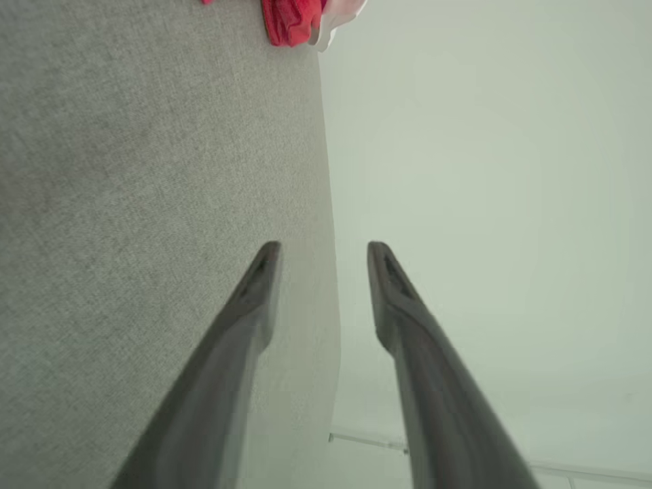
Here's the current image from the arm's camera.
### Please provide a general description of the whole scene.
A plain grey, fabric-like surface fills the left side of the view, and a pale, smooth expanse occupies the right. Part of a red, cloth-like item and something white are visible at the top edge. Two dark, blurred gripper fingers extend upward from the bottom of the view.

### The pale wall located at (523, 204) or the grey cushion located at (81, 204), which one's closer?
grey cushion

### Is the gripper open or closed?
Open

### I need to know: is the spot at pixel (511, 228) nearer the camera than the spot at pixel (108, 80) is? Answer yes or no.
No.

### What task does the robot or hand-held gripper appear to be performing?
Possibly approaching a red fabric item

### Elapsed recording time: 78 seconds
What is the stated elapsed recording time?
The stated elapsed recording time is 78 seconds.

